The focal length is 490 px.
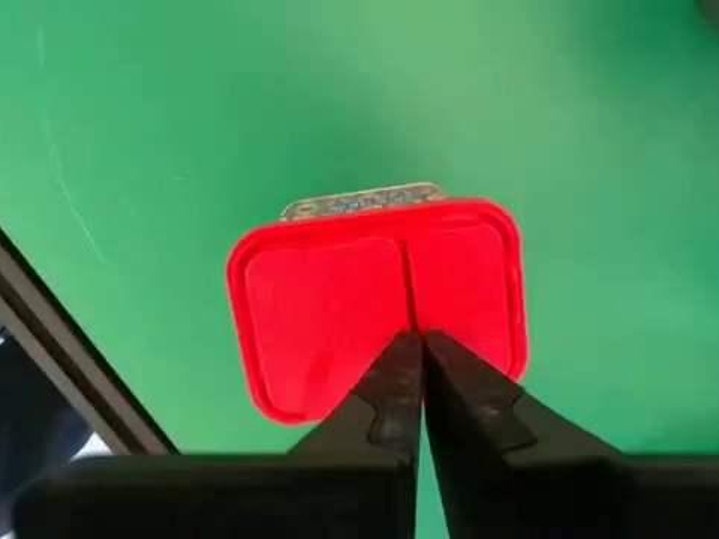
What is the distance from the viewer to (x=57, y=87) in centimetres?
17.1

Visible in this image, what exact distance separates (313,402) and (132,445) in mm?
129

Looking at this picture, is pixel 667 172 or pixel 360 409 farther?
pixel 667 172

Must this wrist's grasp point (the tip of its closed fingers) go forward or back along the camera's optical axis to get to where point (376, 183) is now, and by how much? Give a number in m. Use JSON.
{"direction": "forward", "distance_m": 0.069}

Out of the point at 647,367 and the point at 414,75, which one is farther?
the point at 647,367

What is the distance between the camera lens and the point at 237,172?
0.18m

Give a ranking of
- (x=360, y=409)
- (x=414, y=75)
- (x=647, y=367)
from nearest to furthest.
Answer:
(x=360, y=409), (x=414, y=75), (x=647, y=367)

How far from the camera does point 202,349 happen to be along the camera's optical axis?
0.19m

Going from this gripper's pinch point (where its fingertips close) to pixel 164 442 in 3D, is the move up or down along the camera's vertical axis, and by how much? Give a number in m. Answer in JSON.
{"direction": "down", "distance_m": 0.052}

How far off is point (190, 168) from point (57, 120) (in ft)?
0.16

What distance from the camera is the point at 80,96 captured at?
0.563ft

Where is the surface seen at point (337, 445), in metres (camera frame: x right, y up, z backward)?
(-0.003, -0.021, -0.058)

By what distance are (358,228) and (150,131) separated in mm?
111

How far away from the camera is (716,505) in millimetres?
33

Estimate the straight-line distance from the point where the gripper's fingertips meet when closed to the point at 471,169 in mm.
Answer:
92

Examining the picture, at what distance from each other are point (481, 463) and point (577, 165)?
0.468 feet

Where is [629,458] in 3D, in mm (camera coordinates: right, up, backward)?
(22, -15, -37)

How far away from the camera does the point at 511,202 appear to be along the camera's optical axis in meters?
0.18

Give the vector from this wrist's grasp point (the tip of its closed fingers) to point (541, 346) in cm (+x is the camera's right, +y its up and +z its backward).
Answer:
(5.7, -1.2, -8.3)

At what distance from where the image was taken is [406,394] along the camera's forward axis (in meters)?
0.07

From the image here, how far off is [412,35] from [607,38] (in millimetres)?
70

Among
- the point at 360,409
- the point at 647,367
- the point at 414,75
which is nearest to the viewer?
the point at 360,409

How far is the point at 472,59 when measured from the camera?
6.65 inches

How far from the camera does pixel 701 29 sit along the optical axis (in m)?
0.17

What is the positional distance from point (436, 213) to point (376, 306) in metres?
0.02

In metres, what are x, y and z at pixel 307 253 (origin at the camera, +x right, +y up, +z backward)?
(-0.011, 0.003, -0.102)
